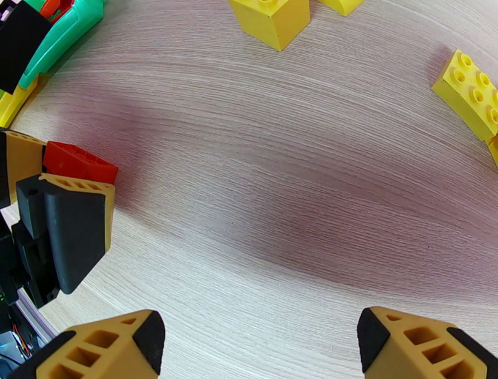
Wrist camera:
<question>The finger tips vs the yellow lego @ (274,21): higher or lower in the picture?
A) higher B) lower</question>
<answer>B) lower</answer>
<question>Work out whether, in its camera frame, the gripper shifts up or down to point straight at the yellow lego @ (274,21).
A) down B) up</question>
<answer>B) up</answer>
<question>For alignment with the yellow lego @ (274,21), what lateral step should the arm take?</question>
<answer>Right by 0.6 cm.</answer>
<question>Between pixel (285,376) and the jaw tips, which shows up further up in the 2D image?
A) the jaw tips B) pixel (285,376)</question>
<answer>A) the jaw tips</answer>
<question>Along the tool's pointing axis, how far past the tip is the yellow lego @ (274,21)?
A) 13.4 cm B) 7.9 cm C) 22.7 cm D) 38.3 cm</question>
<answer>B) 7.9 cm</answer>
